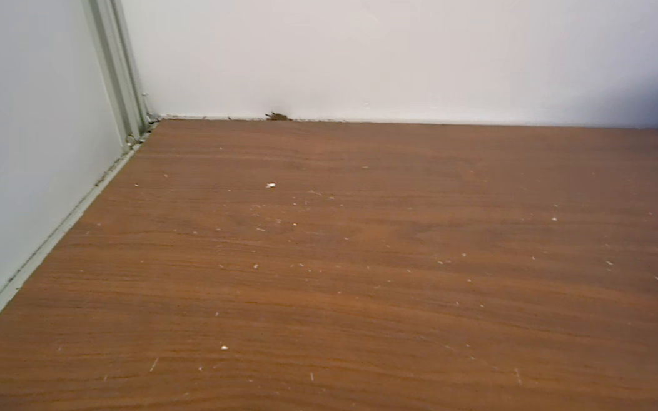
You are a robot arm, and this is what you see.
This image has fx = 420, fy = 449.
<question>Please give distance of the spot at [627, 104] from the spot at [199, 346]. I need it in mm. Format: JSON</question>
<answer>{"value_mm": 519}</answer>
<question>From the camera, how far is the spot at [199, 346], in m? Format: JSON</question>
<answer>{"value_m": 0.248}</answer>
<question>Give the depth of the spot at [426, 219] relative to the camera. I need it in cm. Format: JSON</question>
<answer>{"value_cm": 35.2}</answer>
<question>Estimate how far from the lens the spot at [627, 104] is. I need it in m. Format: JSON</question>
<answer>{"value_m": 0.508}</answer>
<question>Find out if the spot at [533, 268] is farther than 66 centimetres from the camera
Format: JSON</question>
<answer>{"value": false}</answer>
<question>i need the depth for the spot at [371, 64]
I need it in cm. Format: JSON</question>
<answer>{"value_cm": 51.0}</answer>
